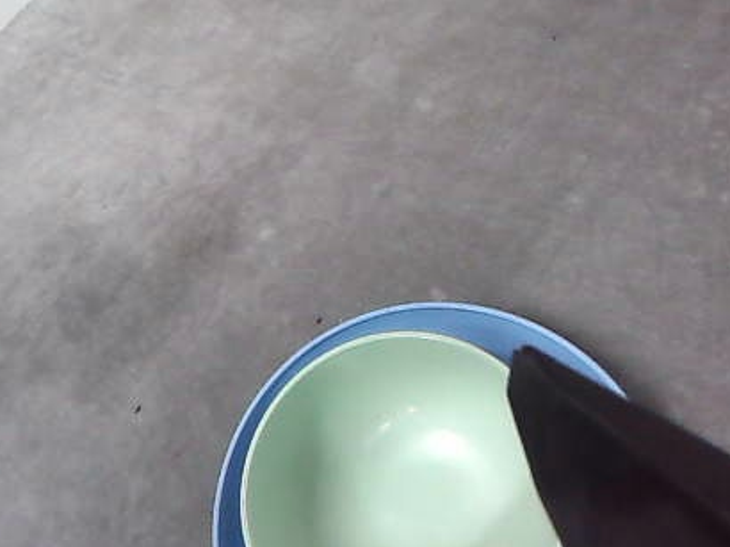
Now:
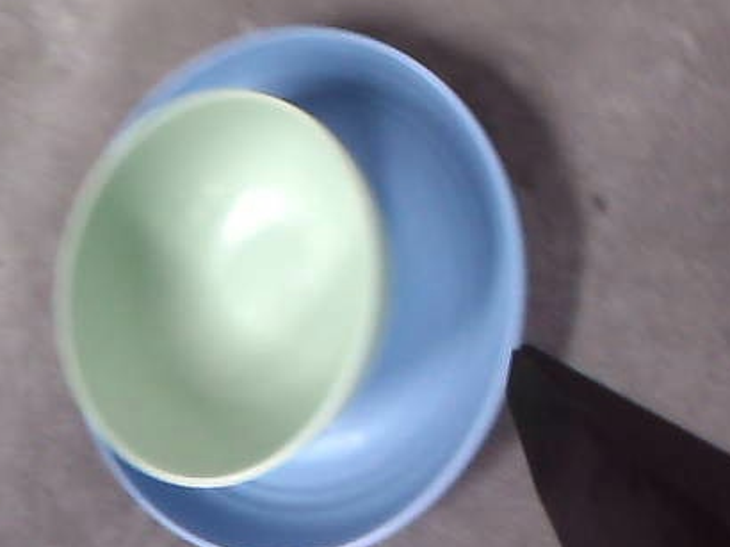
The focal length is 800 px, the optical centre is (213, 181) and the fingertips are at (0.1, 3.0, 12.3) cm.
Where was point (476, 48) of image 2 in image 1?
[643, 377]
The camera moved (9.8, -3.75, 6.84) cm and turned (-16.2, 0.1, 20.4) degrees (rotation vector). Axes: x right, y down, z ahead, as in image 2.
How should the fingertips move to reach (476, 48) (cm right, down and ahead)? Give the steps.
In image 1: (643, 377)
Lens distortion: small
With the camera's turn undone = (643, 377) rotated by (16.2, -0.1, -20.4) degrees = (642, -9)
Disparity in x = 642 - 476 = 166 px
Pixels from centre = 642 - 213 = 429 px
Depth = (focal length * move right - pixels from centre * move ahead) / disparity = (800 * 9.8 - 429 * 6.84) / 166 = (7840 - 2934.36) / 166 = 4905.64 / 166 = 29.6 cm
Right of the camera = (x - centre x) * depth / focal length = (476 - 213) * 29.6 / 800 = 9.7 cm
Down from the camera = (y - centre y) * depth / focal length = (48 - 181) * 29.6 / 800 = -4.9 cm
Offset = (right, down, depth) - fingertips = (9.7, -4.9, 29.6) - (0.1, 3.0, 12.3) = (9.6, -7.9, 17.3) cm
Between the fingers? no
